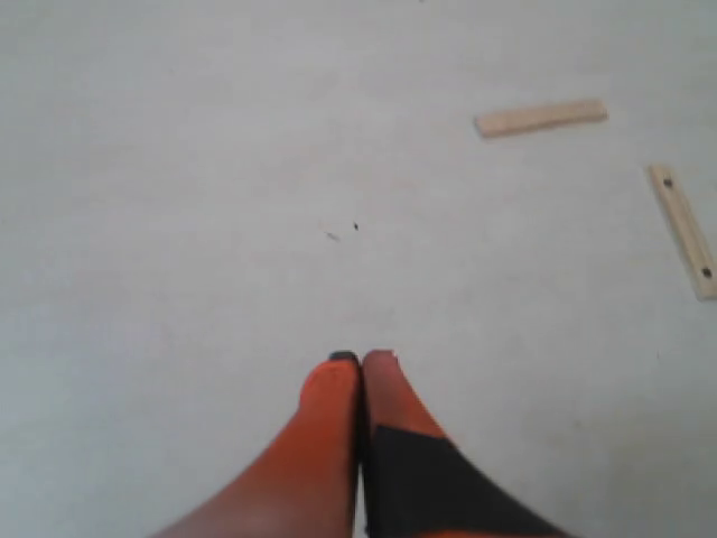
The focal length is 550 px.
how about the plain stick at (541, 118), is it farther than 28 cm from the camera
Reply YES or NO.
YES
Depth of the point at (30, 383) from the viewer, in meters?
0.291 m
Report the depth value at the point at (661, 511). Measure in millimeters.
316 mm
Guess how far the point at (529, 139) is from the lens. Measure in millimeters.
422 mm
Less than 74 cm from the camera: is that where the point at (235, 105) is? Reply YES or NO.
YES
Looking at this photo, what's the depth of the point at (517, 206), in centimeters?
39.2 cm
